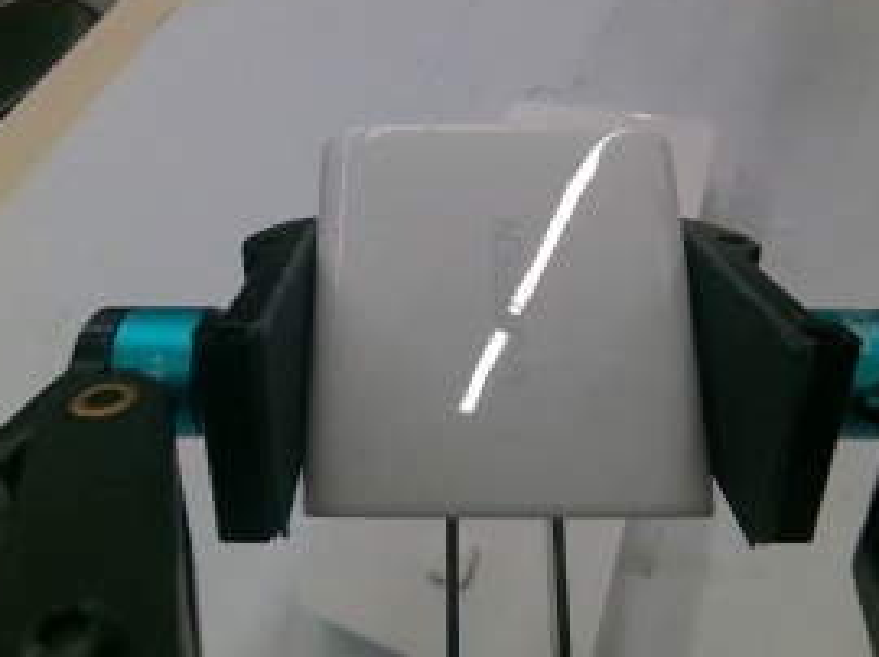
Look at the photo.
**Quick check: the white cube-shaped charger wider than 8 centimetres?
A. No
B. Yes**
A. No

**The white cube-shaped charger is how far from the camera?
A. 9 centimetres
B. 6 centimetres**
A. 9 centimetres

